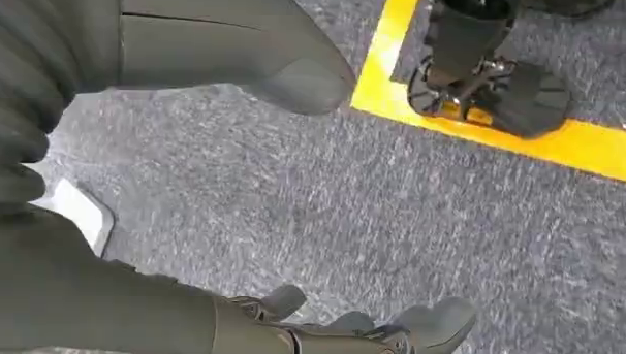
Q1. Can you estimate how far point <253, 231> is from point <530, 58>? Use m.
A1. 0.594m

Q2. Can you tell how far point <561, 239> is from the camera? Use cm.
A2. 56.5cm

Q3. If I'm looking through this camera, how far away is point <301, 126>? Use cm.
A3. 89.3cm

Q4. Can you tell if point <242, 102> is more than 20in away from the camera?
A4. Yes

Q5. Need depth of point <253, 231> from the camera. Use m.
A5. 0.918m

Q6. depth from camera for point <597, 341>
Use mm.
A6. 520mm

